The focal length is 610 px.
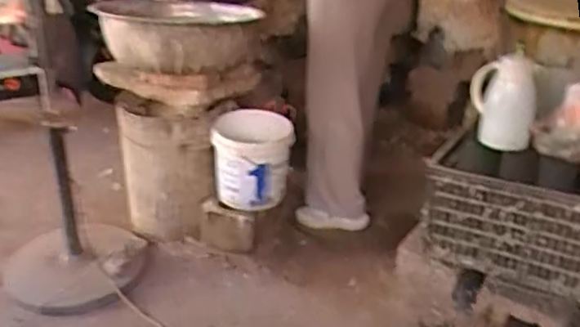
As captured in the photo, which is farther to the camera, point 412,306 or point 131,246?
point 131,246

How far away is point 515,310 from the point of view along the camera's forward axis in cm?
161.0

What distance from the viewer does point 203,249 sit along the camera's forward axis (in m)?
2.082

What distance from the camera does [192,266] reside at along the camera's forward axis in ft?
6.535

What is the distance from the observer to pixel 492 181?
1607 millimetres

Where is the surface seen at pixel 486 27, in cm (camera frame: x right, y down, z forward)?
(77.2, -53.5, 238.9)

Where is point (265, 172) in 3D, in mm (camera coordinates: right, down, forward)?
(-76, 27, 1911)

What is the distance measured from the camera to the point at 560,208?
152.8 centimetres

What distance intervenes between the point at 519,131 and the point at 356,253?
0.745 meters

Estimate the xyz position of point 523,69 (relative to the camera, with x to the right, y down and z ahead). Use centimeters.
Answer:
(54.6, -21.9, 142.2)

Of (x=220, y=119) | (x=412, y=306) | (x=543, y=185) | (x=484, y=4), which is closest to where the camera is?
(x=543, y=185)

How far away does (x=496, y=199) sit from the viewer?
5.249 feet

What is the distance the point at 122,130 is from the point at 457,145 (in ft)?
3.707

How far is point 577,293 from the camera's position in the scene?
1.568m

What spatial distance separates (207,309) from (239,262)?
212mm

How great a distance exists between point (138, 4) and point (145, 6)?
0.046 m

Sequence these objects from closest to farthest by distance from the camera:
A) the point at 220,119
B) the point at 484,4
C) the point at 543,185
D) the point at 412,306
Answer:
the point at 543,185, the point at 412,306, the point at 220,119, the point at 484,4

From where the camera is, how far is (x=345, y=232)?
2.172 meters

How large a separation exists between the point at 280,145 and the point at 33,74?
52.19 inches

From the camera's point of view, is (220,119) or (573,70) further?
(220,119)

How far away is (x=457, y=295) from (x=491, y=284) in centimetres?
12.6

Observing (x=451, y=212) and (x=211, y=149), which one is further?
(x=211, y=149)

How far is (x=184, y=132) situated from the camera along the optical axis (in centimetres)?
199.0
